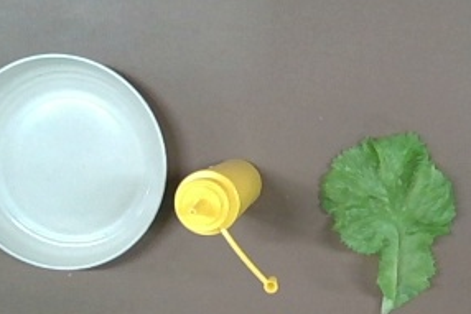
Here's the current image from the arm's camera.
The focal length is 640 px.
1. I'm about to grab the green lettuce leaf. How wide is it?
It's about 4.3 inches across.
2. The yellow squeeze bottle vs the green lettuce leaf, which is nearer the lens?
The yellow squeeze bottle is closer to the camera.
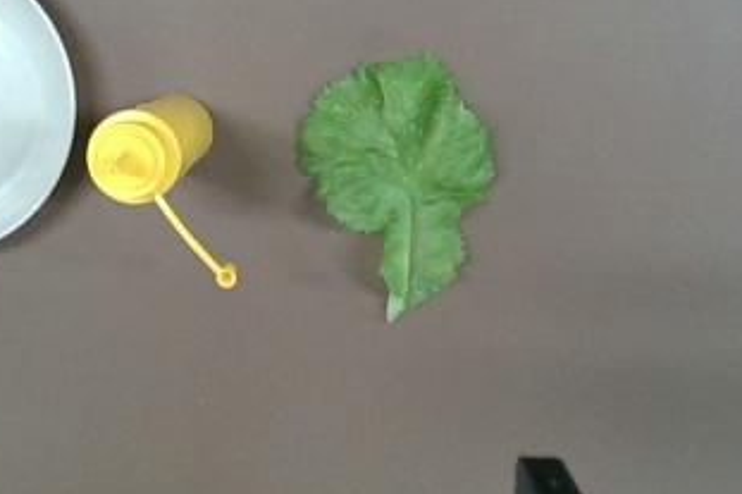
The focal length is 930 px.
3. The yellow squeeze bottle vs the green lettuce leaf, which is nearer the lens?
The yellow squeeze bottle is closer to the camera.
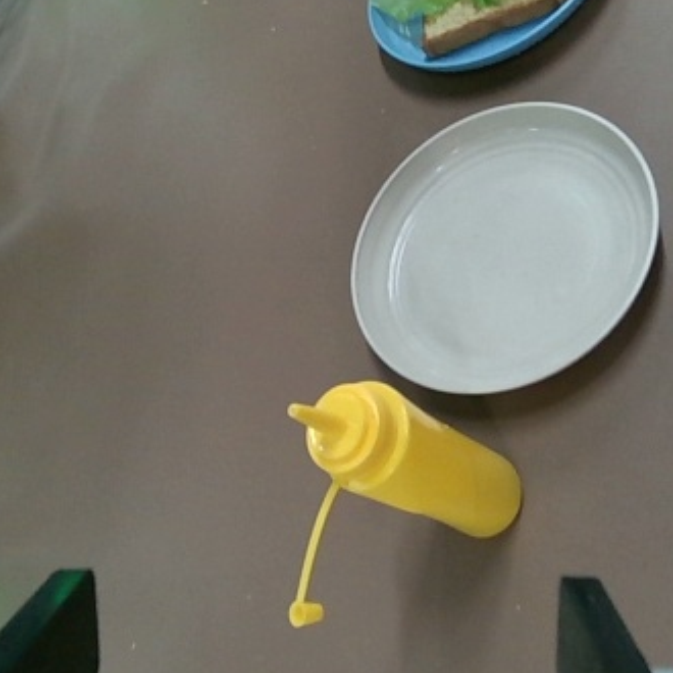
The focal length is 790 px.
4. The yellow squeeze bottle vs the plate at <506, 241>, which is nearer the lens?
The yellow squeeze bottle is closer to the camera.
